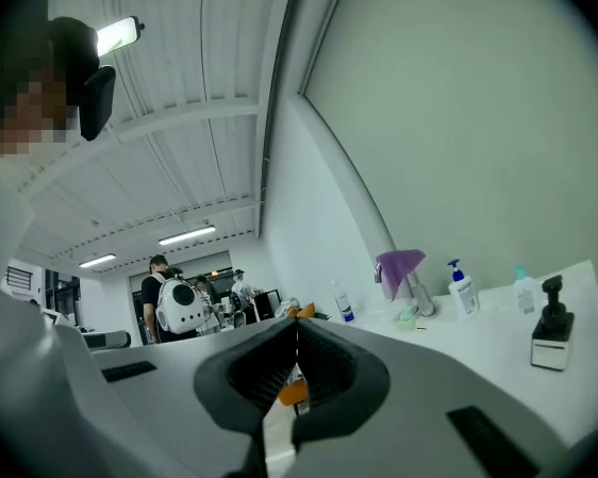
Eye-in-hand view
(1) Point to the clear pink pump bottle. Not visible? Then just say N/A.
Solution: N/A
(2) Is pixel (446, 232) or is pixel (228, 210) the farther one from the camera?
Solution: pixel (228, 210)
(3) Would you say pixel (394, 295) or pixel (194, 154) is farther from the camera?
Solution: pixel (194, 154)
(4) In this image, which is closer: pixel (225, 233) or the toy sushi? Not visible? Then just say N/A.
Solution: N/A
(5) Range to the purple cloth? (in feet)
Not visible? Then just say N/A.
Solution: 1.5 ft
